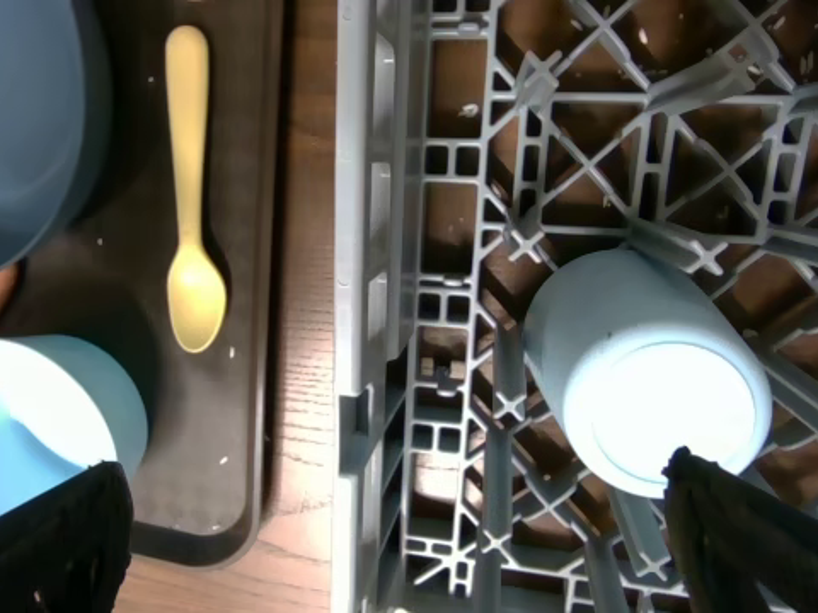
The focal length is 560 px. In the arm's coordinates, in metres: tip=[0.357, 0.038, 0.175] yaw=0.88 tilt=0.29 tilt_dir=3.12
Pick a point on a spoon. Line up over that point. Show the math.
Spoon: pixel (196, 286)
Where the gripper would land: (455, 304)
Offset right in the image ≈ -0.135 m
Offset up in the image ≈ 0.004 m
Image right, in the arm's axes = (cos(yaw), sin(yaw)) = (cos(0.88), sin(0.88)) = (0.637, 0.771)
Image up, in the arm's axes = (-sin(yaw), cos(yaw)) = (-0.771, 0.637)
Move = offset right × image right + offset up × image up = -0.135 × (0.637, 0.771) + 0.004 × (-0.771, 0.637) = (-0.089, -0.102) m
Target = tip + move = (0.357, 0.038) + (-0.089, -0.102) = (0.268, -0.064) m
Length of the move = √((-0.089)² + (-0.102)²) = 0.135 m
Lined up before the move (within 0.02 m)? 0.135 ≥ 0.02, so no
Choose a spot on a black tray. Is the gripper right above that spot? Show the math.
Black tray: pixel (91, 292)
Where the gripper would land: (455, 304)
Offset right in the image ≈ -0.204 m
Offset up in the image ≈ -0.003 m
Image right, in the arm's axes = (cos(yaw), sin(yaw)) = (cos(0.88), sin(0.88)) = (0.637, 0.771)
Image up, in the arm's axes = (-sin(yaw), cos(yaw)) = (-0.771, 0.637)
Move = offset right × image right + offset up × image up = -0.204 × (0.637, 0.771) + (-0.003) × (-0.771, 0.637) = (-0.128, -0.159) m
Target = tip + move = (0.357, 0.038) + (-0.128, -0.159) = (0.229, -0.121) m
Length of the move = √((-0.128)² + (-0.159)²) = 0.204 m
Lined up (within 0.02 m)? 0.204 ≥ 0.02, so no
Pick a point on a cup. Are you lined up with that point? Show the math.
Cup: pixel (34, 411)
Where the gripper would land: (455, 304)
Offset right in the image ≈ -0.254 m
Offset up in the image ≈ -0.079 m
Image right, in the arm's axes = (cos(yaw), sin(yaw)) = (cos(0.88), sin(0.88)) = (0.637, 0.771)
Image up, in the arm's axes = (-sin(yaw), cos(yaw)) = (-0.771, 0.637)
Move = offset right × image right + offset up × image up = -0.254 × (0.637, 0.771) + (-0.079) × (-0.771, 0.637) = (-0.101, -0.246) m
Target = tip + move = (0.357, 0.038) + (-0.101, -0.246) = (0.256, -0.208) m
Length of the move = √((-0.101)² + (-0.246)²) = 0.266 m
Lined up (within 0.02 m)? 0.266 ≥ 0.02, so no
